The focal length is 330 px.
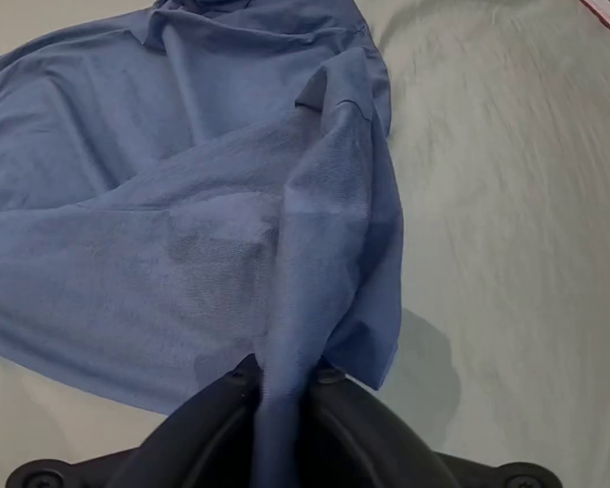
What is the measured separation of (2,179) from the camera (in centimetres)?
20.8

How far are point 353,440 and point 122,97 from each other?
0.290m

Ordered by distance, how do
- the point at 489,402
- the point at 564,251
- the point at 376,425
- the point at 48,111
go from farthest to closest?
the point at 48,111, the point at 564,251, the point at 489,402, the point at 376,425

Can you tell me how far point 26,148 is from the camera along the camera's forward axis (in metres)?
0.220

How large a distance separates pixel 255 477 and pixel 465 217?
0.637 feet

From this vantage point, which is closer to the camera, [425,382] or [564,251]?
[425,382]

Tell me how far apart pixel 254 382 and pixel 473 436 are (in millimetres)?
160

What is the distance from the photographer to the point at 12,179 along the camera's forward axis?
0.209 metres

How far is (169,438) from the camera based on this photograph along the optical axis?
0.062 metres

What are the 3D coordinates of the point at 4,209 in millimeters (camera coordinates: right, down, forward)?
(-260, -25, 201)

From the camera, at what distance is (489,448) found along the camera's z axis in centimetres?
15.9

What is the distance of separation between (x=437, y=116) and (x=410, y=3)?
167mm

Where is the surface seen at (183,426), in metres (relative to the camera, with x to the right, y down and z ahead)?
(-0.029, 0.045, 0.068)

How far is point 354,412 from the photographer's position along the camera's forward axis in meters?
0.075

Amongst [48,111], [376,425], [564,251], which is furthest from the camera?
[48,111]

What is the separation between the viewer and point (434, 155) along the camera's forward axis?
21.8 cm

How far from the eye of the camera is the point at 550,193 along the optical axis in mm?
209

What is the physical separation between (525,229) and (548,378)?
4.20 inches

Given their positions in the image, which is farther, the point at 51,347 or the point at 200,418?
the point at 51,347

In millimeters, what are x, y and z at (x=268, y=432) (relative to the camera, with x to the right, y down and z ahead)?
(-10, 56, 86)

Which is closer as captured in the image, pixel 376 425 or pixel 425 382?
pixel 376 425

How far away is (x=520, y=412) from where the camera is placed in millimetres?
165

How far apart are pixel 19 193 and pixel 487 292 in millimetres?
371
